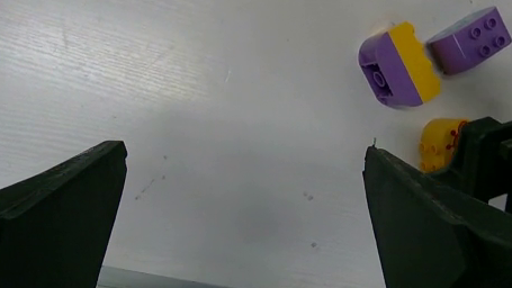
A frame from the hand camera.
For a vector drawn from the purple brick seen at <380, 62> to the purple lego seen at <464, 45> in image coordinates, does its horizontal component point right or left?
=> Right.
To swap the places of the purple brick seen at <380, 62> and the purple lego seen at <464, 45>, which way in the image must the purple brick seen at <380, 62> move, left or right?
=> Right.
